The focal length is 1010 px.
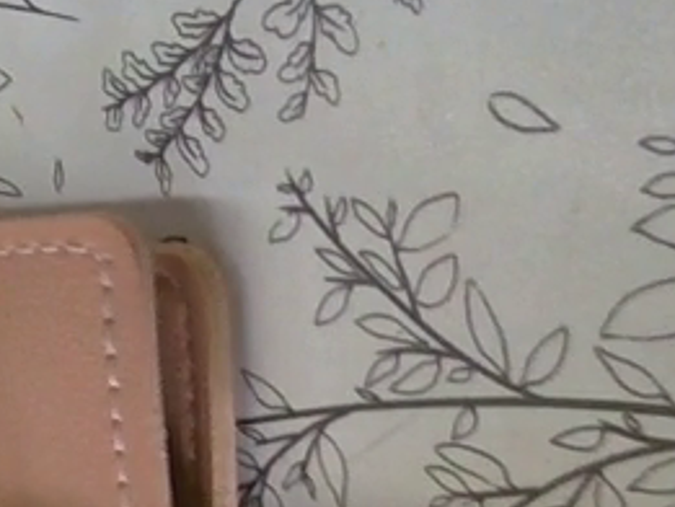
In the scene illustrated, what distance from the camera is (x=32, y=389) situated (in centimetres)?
9.3

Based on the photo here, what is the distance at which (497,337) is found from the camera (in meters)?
0.083

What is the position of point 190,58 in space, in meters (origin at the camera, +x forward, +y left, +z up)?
(0.095, 0.014, 0.018)

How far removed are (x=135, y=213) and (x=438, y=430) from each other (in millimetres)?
38

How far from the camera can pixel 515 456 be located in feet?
0.274

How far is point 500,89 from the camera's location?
0.262 ft

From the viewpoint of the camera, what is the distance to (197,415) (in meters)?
0.092

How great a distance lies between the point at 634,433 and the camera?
0.078 metres

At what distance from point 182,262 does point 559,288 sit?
0.034 metres

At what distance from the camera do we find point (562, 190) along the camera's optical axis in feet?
0.258

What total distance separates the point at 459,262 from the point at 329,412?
0.76 inches

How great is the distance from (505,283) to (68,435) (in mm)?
42

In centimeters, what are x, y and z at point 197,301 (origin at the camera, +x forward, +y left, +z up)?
(9.2, 1.3, -0.4)

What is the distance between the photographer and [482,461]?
0.085 m

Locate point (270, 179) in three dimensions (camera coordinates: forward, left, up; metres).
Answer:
(0.092, 0.006, 0.007)

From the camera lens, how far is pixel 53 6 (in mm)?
103

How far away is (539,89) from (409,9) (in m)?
0.013

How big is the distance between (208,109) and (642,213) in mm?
40
